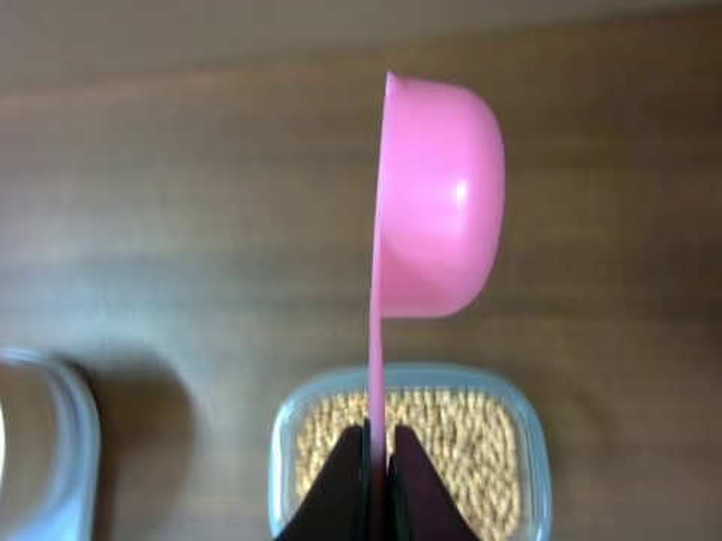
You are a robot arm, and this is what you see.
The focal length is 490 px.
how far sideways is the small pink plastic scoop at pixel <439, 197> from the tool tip right: 1.4cm
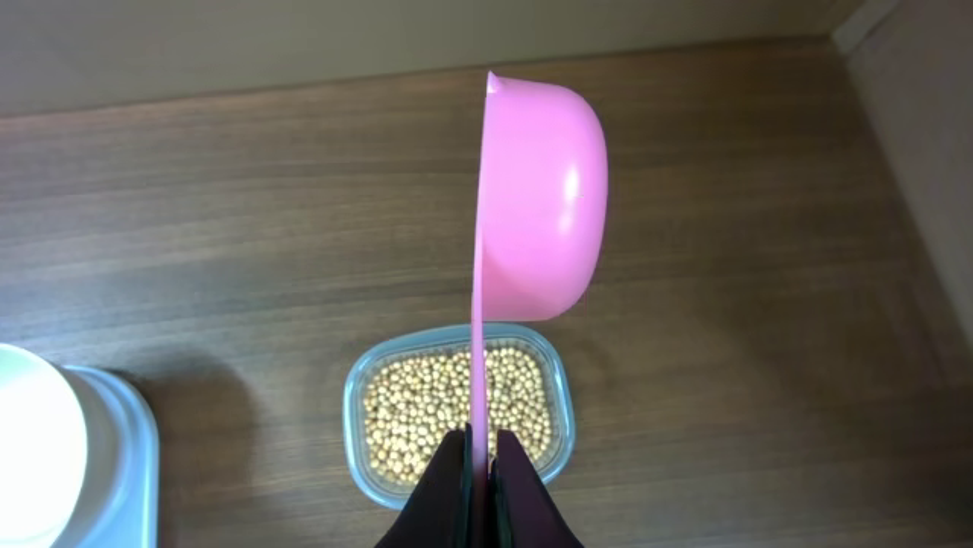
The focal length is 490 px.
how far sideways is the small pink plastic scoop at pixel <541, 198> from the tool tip right: 1.4cm
